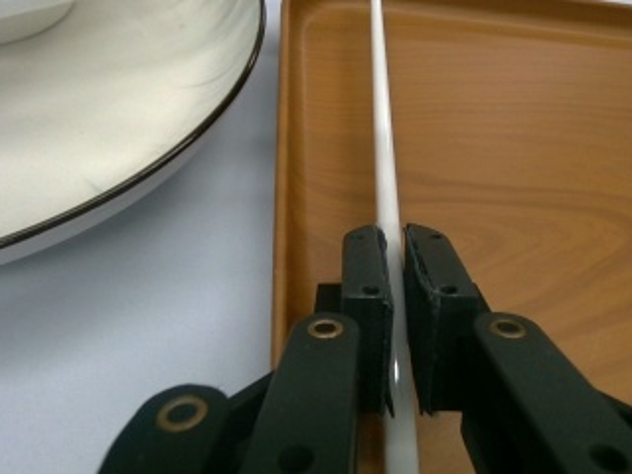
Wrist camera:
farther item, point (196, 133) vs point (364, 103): point (364, 103)
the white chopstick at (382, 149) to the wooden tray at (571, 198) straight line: 68 millimetres
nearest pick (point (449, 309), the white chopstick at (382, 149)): point (449, 309)
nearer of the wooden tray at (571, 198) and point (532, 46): the wooden tray at (571, 198)
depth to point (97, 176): 118 millimetres
